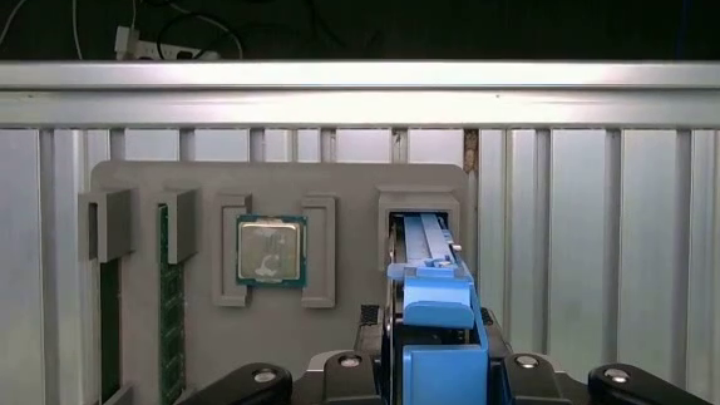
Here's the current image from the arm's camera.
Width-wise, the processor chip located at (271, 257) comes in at 3.5 centimetres.
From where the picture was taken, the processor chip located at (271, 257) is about 26.0 centimetres away.
